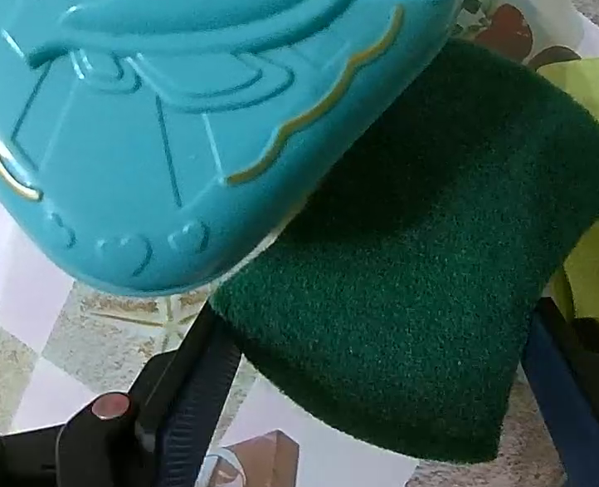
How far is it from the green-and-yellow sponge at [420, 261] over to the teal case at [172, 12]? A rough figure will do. roughly 7 centimetres
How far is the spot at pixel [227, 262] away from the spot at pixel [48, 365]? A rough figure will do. roughly 11 centimetres
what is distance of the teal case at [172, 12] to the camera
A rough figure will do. roughly 6 centimetres
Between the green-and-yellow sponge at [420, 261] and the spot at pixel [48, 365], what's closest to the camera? the green-and-yellow sponge at [420, 261]
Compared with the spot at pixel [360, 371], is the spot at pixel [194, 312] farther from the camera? yep
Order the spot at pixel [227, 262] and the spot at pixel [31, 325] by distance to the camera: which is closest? the spot at pixel [227, 262]
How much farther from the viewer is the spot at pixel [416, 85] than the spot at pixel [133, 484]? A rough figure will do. roughly 4 centimetres
